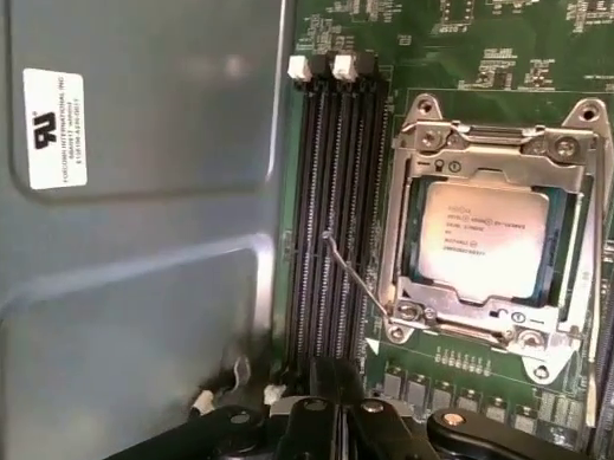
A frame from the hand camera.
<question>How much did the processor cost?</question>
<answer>Can't tell from the photo.</answer>
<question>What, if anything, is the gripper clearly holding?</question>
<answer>Nothing that can be clearly seen.</answer>
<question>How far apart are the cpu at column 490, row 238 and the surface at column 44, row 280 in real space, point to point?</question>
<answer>The distance is about 15 centimeters.</answer>
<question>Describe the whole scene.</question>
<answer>A green circuit board with a processor in a metal socket frame sits beside long dark memory slots. A grey metal panel with a white label fills the left side. Dark gripper parts with visible screws reach in from the bottom edge.</answer>
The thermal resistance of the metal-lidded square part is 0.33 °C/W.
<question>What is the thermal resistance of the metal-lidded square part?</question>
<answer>Its thermal resistance is 0.33 °C/W.</answer>
